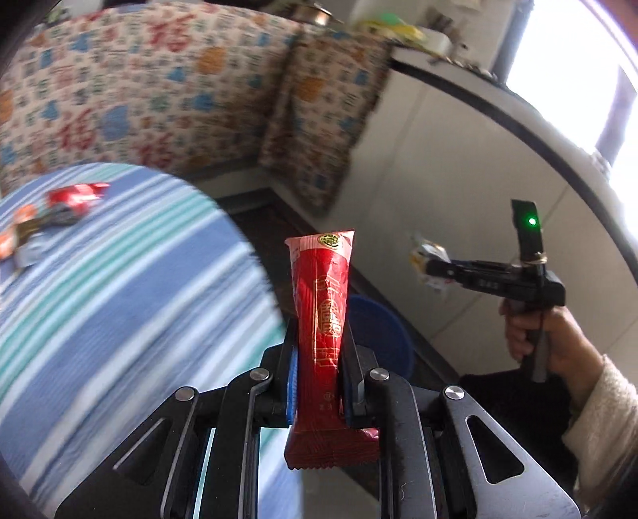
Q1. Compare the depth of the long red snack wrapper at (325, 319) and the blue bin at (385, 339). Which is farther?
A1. The blue bin is further away.

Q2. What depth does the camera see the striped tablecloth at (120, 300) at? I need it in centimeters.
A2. 17.6 centimeters or so.

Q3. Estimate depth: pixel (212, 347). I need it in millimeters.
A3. About 183 millimeters.

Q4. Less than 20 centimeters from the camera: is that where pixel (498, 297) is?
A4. no

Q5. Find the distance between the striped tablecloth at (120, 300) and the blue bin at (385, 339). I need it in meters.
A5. Around 0.555 meters, point to point.

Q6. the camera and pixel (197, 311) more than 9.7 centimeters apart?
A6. yes

